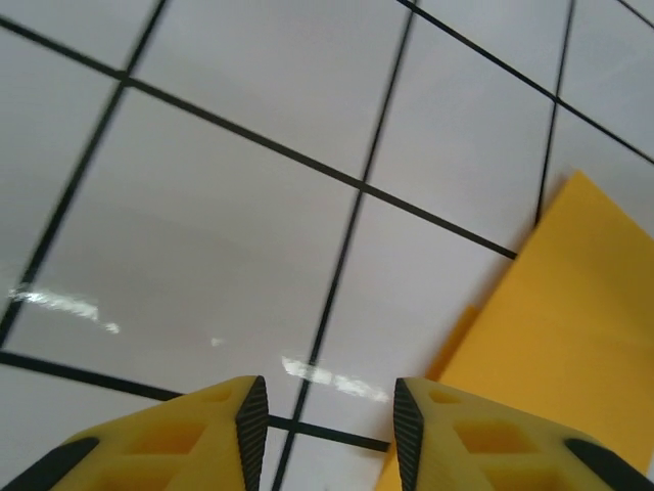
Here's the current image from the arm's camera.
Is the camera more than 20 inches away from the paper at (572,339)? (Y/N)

N

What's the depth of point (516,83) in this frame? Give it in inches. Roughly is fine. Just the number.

9

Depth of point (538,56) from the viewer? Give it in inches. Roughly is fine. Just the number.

9

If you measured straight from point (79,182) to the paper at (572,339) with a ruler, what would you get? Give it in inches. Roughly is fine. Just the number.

9

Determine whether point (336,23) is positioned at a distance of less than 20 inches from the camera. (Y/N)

Y

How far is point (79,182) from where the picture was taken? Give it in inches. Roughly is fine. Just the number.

5

